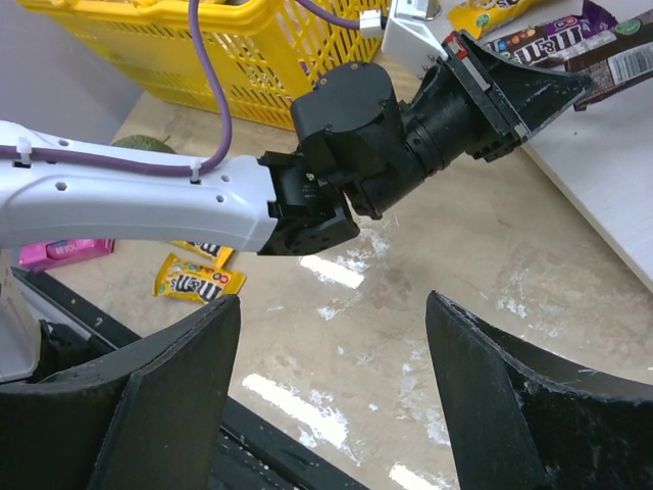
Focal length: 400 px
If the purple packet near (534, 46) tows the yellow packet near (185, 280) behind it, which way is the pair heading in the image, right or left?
right
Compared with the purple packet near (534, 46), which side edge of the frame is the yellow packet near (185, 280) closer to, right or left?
left
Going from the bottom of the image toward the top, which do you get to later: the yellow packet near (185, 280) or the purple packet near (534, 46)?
the purple packet
